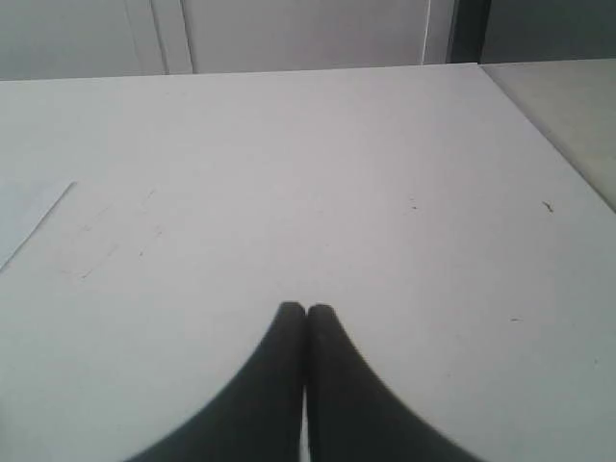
Question: Which has the larger distance to the camera, the point at (515, 158) or the point at (259, 278)?
Answer: the point at (515, 158)

Question: Distance of the point at (19, 243) from the lens?
Answer: 0.414 meters

Question: Who's closer to the camera, the point at (34, 125) or the point at (191, 295)?
Answer: the point at (191, 295)

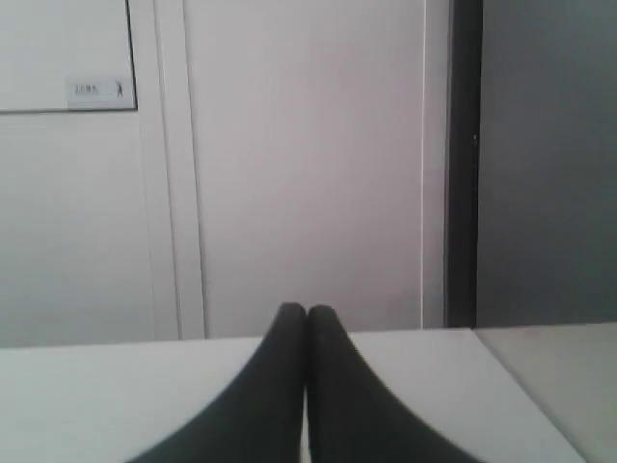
Question: Distance of the point at (47, 86) from the lens?
Answer: 0.767 meters

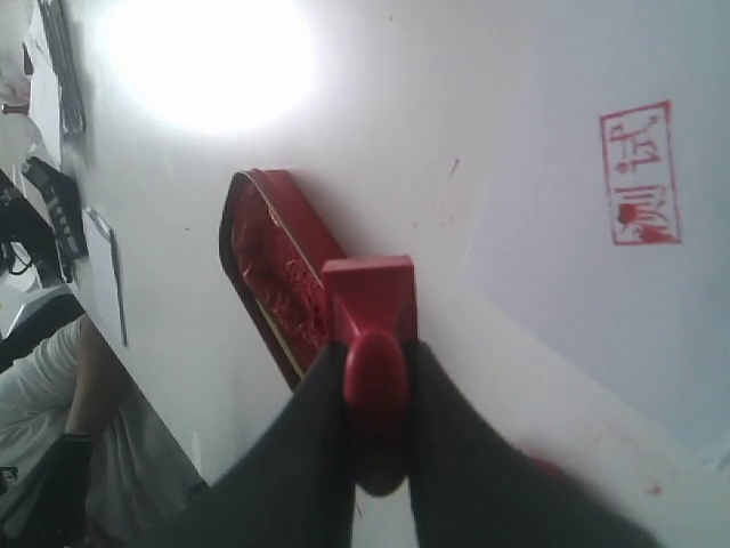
Question: Distance of the point at (682, 459) from the lens?
Answer: 0.169 meters

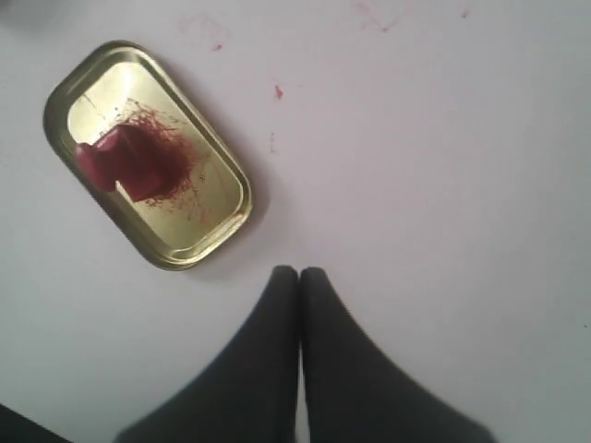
Question: Distance of the point at (330, 317) from the lens?
Answer: 0.092 meters

